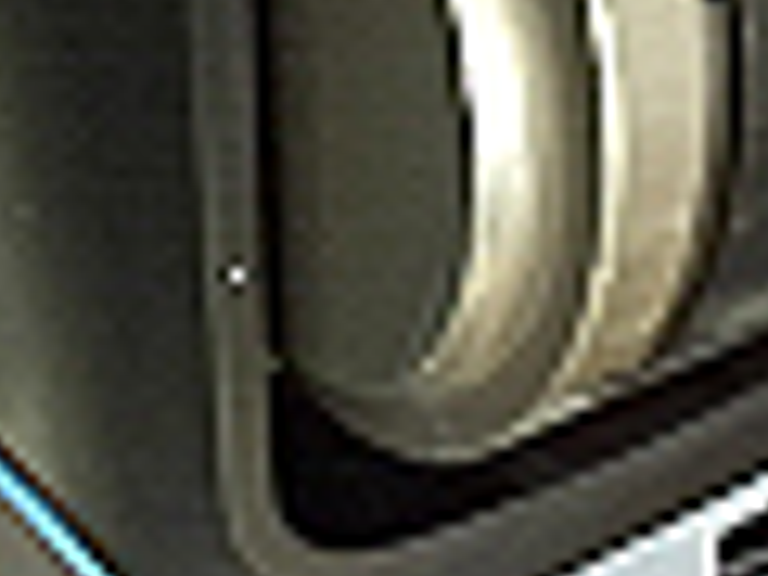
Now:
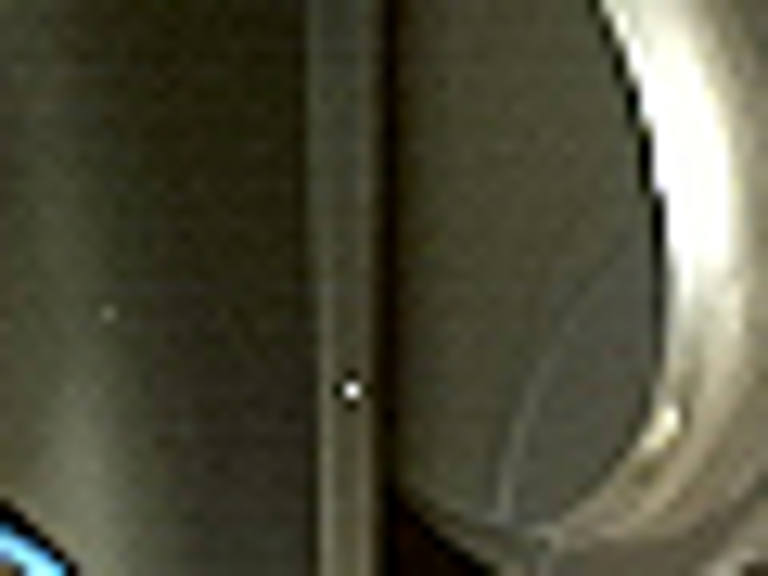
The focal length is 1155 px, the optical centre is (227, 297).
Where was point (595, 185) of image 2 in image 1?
[407, 75]
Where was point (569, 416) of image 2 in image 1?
[403, 281]
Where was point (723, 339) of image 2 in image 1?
[511, 200]
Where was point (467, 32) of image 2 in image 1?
out of view
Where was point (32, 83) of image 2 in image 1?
out of view
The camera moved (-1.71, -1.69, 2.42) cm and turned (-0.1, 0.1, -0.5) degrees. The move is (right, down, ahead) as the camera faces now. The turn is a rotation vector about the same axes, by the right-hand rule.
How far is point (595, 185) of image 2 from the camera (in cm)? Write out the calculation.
Match in image 1: (407, 75)
Lens distortion: small
Corrected for the turn = (407, 75) rotated by (0.1, -0.1, 0.5) degrees = (407, 75)
Disparity in x = 407 − 595 = -188 px
Pixels from centre = 407 − 227 = 180 px
Depth = (focal length × move right − pixels from centre × move ahead) ÷ disparity = (1155 × (-1.71) − 180 × 2.42) ÷ (-188) = (-1975.05 − 435.6) ÷ (-188) = -2410.65 ÷ (-188) = 12.8 cm
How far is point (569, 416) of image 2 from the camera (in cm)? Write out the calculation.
Match in image 1: (403, 281)
Lens distortion: small
Corrected for the turn = (403, 281) rotated by (0.1, -0.1, 0.5) degrees = (401, 281)
Disparity in x = 401 − 569 = -168 px
Pixels from centre = 401 − 227 = 174 px
Depth = (focal length × move right − pixels from centre × move ahead) ÷ disparity = (1155 × (-1.71) − 174 × 2.42) ÷ (-168) = (-1975.05 − 421.08) ÷ (-168) = -2396.13 ÷ (-168) = 14.3 cm
